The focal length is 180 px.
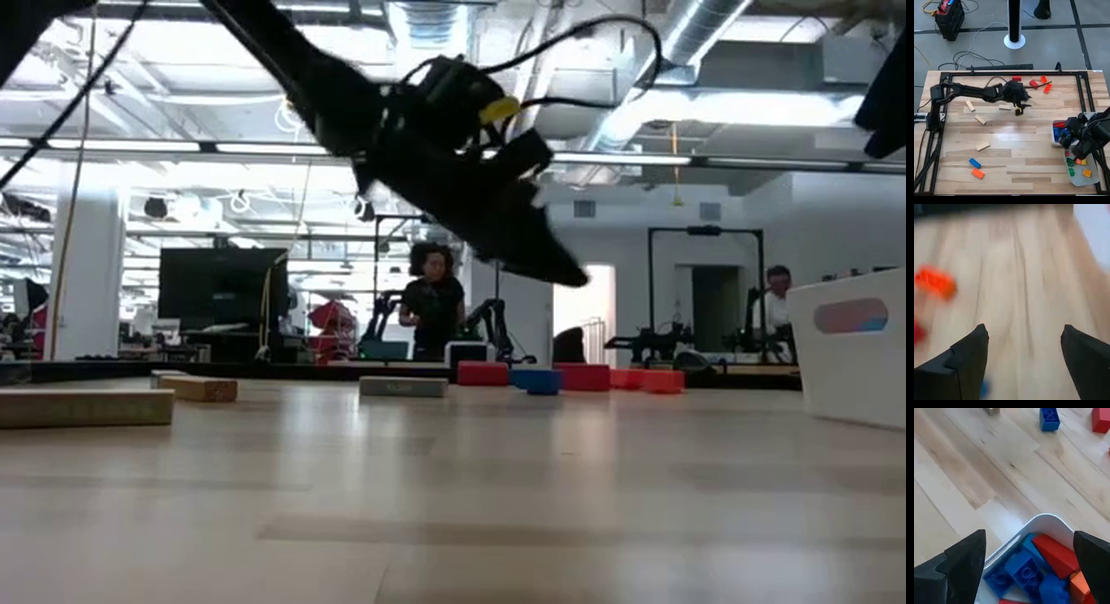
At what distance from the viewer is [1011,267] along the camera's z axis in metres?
0.278

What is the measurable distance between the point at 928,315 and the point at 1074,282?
0.211m

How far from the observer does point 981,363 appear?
0.086 m

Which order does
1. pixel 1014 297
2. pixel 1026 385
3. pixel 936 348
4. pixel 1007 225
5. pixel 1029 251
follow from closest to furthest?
pixel 1026 385
pixel 936 348
pixel 1014 297
pixel 1029 251
pixel 1007 225

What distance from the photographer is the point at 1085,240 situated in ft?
0.968

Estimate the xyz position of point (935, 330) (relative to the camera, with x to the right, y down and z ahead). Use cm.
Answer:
(-10.1, 3.7, 23.0)

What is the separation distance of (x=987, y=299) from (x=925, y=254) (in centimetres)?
16.5

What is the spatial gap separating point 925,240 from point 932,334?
0.701 feet

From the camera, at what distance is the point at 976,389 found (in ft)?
0.265

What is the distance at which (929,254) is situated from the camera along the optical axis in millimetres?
318

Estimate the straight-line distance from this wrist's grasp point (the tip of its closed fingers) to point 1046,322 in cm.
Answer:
11.6

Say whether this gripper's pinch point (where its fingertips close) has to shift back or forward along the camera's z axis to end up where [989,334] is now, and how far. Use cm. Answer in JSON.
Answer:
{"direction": "forward", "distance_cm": 10.9}

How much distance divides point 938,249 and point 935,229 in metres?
0.070

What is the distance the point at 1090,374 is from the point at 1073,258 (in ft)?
0.759

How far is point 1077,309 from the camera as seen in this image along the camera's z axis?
0.741ft

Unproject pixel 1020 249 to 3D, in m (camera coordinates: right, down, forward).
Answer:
(0.015, -0.089, 0.299)

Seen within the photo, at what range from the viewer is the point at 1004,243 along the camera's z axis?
1.026 feet

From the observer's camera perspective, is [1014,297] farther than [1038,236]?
No

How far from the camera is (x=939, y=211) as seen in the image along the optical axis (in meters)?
0.382

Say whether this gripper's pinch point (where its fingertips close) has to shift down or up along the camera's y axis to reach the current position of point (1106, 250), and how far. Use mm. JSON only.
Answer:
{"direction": "up", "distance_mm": 85}

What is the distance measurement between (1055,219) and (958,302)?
0.237 metres

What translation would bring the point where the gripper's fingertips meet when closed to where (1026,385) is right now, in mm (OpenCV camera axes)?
(8, 67, 73)

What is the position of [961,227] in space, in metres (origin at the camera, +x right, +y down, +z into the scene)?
(-0.104, -0.151, 0.354)

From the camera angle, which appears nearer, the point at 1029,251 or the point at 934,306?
the point at 934,306

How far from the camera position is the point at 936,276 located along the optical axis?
25.4 cm

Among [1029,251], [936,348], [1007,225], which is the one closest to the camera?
[936,348]

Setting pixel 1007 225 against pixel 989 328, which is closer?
pixel 989 328
